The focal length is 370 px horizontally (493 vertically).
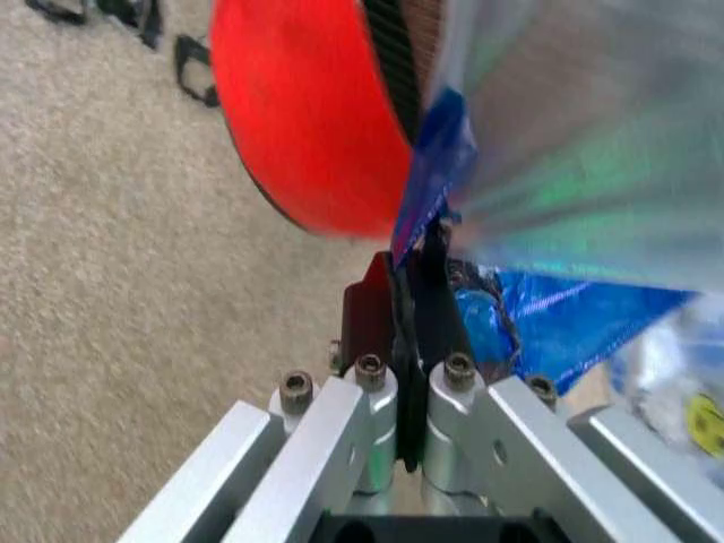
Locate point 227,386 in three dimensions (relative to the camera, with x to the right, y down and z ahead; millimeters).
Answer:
(-116, 74, 321)

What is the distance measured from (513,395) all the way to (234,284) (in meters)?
0.311

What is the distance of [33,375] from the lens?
0.851 ft

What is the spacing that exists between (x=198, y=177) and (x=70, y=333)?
14.5 cm

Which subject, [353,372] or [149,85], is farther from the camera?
[149,85]

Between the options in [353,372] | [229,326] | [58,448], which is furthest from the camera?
[229,326]

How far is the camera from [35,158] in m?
0.294

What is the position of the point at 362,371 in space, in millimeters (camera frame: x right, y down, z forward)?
(1, 18, 89)

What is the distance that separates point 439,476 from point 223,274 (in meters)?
0.294

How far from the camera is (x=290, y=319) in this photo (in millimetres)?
366

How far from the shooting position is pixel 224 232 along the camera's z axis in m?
0.355

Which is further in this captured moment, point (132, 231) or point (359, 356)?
point (132, 231)

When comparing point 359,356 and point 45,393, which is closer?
point 359,356

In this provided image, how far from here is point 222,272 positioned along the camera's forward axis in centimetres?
34.5

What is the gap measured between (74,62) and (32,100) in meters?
0.043

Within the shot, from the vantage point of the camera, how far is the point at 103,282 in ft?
0.971

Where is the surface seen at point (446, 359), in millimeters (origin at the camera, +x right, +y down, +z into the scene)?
(21, 16, 90)

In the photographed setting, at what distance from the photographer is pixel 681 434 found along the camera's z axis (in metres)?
0.555

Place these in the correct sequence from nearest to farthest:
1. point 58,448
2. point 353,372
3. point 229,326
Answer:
point 353,372 → point 58,448 → point 229,326

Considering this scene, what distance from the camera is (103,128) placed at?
32.4 cm

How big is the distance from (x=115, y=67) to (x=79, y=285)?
0.530 feet

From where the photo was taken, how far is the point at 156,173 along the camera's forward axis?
0.337m

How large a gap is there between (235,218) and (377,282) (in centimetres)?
27.7
